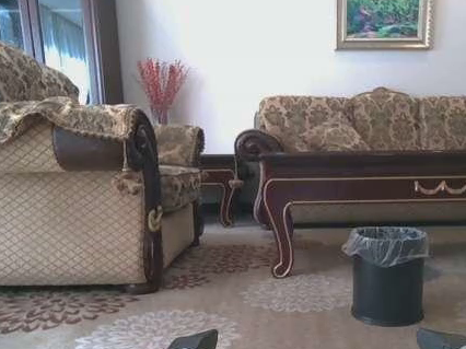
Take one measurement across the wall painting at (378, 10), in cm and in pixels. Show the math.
True size ≈ 78.2 cm
Endpoints: (337, 10), (432, 10)
Size in the image = 432 − 337 = 95 px
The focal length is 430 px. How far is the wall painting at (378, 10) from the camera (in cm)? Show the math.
Distance from the camera = focal length × true size ÷ size in the image = 430 × 78.2 ÷ 95 = 354.0 cm
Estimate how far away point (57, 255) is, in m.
1.512
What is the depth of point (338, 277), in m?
1.779
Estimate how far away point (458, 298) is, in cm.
149.3
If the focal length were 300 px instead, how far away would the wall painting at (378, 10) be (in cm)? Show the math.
Distance from the camera = focal length × true size ÷ size in the image = 300 × 78.2 ÷ 95 = 246.9 cm
